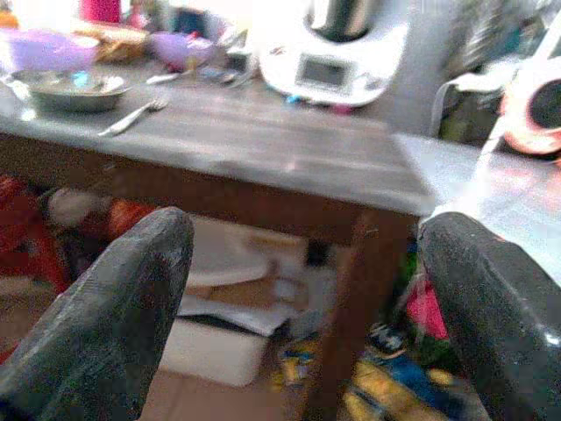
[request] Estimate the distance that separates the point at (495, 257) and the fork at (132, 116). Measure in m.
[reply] 0.466 meters
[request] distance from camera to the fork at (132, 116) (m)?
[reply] 0.455 meters
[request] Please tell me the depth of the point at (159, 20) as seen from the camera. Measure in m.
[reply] 0.944 meters
